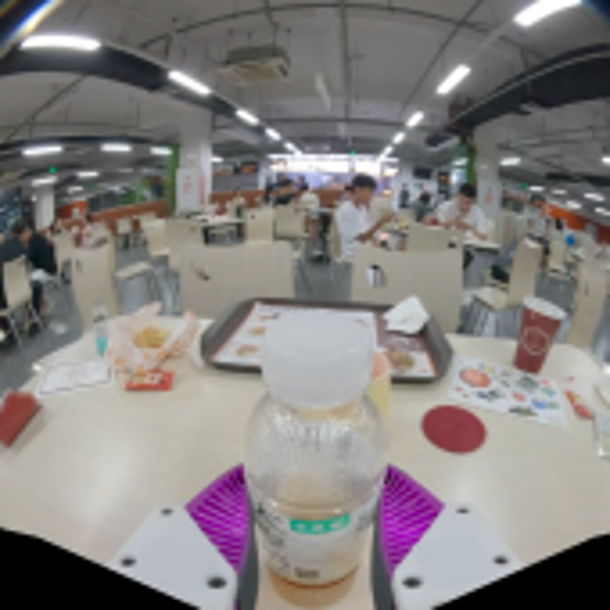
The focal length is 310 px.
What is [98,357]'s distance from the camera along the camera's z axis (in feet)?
1.658

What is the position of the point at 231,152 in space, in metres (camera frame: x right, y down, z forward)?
(-1.992, -4.183, 7.633)

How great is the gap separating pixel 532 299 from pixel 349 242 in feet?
7.294

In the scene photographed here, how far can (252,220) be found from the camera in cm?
368.0

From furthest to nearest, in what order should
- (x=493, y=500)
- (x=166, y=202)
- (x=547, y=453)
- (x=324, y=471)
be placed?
(x=166, y=202) → (x=547, y=453) → (x=493, y=500) → (x=324, y=471)

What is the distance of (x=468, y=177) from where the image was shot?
580.4 cm

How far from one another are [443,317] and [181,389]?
2.518ft

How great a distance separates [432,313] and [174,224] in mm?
2030

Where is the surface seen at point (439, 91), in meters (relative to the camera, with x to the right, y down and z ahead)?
(1.906, -3.254, 3.471)

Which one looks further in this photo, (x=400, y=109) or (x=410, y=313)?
(x=400, y=109)

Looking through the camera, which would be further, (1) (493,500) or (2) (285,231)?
(2) (285,231)

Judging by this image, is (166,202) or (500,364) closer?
(500,364)

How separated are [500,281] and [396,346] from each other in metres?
2.436

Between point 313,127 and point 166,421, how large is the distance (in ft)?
27.314

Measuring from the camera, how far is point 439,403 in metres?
0.394

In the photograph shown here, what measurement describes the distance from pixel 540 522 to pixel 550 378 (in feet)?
1.120

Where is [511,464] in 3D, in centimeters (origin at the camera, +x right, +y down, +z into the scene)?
(24.3, 17.9, 27.1)

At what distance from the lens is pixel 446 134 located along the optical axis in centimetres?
616.4

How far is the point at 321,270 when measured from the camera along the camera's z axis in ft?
14.139

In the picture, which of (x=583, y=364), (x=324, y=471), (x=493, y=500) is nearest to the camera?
(x=324, y=471)

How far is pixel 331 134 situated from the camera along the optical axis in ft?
23.700

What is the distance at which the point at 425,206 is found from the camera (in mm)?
4745

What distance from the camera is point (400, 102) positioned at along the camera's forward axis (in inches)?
221.14
